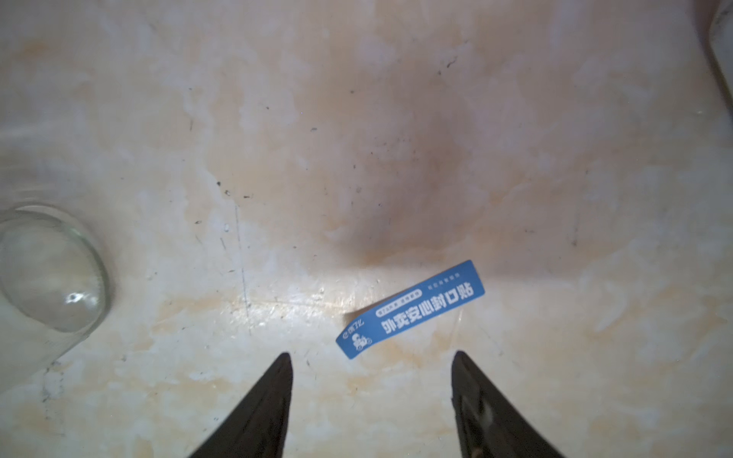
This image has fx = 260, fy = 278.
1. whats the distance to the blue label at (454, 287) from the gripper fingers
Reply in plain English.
Right now, the blue label at (454, 287) is 62 mm from the gripper tips.
